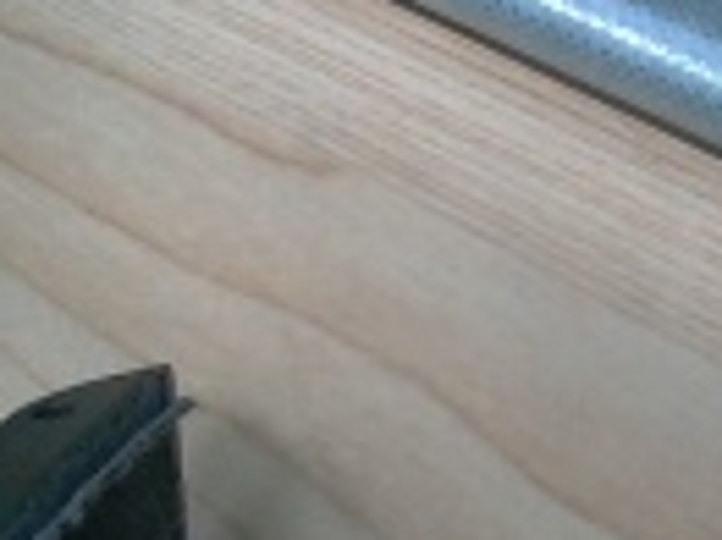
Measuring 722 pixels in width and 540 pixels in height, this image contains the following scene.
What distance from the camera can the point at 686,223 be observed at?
121 mm

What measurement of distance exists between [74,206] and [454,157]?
4.0cm

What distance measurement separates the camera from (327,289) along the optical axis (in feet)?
0.40

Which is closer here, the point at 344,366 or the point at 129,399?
the point at 129,399

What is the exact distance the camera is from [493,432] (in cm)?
11.0

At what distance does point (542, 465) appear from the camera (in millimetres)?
108

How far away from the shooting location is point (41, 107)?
0.456 ft

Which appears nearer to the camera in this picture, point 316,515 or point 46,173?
point 316,515

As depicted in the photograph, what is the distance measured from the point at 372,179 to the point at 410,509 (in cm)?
3.8

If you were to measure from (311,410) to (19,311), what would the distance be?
32 millimetres

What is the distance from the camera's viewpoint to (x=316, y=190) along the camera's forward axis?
0.421 ft

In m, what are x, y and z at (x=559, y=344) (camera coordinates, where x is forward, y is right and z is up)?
(0.115, 0.019, -0.007)

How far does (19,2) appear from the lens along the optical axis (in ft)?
0.49

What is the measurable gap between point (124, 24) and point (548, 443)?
0.233ft

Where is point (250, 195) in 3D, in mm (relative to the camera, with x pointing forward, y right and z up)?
(129, -11, 7)

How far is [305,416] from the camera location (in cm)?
11.4

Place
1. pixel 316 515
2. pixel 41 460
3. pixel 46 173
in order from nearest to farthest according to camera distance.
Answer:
pixel 41 460 → pixel 316 515 → pixel 46 173

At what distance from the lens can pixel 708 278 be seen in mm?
117

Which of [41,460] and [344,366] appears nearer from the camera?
[41,460]

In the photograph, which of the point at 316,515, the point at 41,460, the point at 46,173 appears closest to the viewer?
the point at 41,460

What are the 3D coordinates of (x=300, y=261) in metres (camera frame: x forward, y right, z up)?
(0.124, -0.006, 0.001)

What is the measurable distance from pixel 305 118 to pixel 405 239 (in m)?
0.02

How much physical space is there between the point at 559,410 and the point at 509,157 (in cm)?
3.0
